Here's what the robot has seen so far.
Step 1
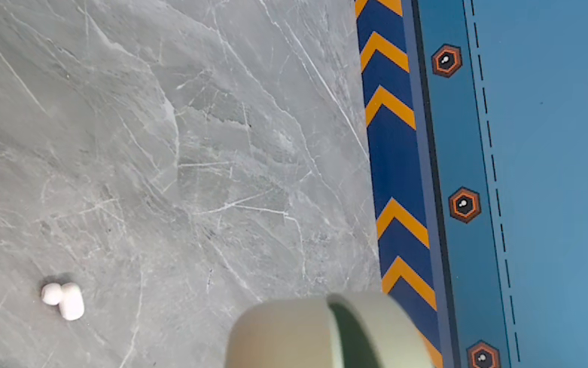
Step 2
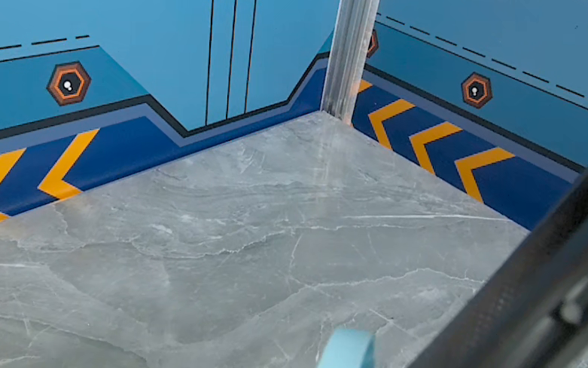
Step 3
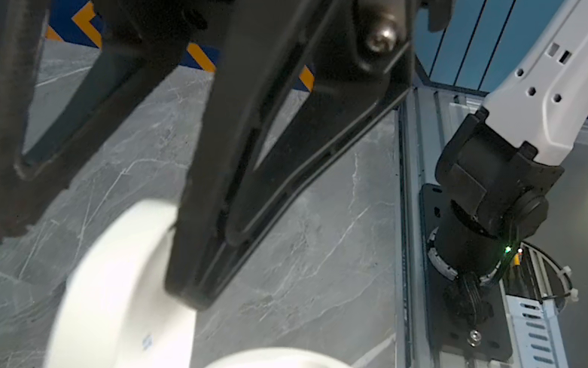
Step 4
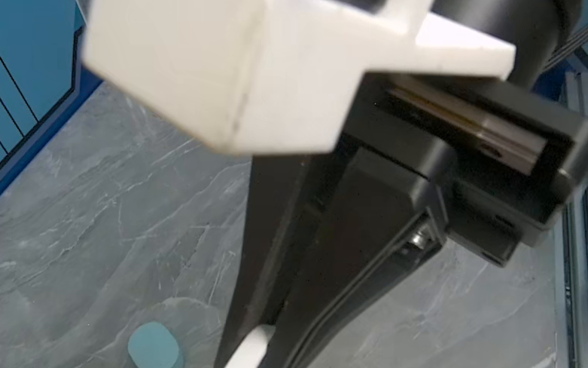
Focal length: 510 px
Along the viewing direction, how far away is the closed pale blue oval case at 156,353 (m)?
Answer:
That's 0.468 meters.
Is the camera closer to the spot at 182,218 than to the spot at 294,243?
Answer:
no
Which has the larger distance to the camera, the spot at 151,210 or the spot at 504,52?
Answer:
Probably the spot at 151,210.
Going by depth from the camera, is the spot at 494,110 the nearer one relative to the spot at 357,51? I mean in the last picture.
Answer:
no
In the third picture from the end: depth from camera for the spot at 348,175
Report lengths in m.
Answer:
0.689 meters from the camera.
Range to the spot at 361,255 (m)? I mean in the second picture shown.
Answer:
The depth is 0.557 meters.
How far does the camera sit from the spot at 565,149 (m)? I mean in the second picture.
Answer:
The depth is 0.666 meters.
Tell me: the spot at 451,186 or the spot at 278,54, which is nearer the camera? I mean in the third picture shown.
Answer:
The spot at 278,54 is closest.
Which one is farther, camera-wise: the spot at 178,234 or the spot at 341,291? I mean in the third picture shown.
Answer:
The spot at 341,291 lies farther out.
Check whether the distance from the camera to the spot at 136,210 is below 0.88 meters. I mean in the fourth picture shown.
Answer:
yes
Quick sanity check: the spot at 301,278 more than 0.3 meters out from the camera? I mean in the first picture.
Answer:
yes
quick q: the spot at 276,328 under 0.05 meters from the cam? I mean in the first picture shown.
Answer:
no
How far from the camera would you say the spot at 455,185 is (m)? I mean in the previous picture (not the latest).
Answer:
0.427 meters.
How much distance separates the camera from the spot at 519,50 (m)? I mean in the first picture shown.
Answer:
Looks like 0.693 meters.
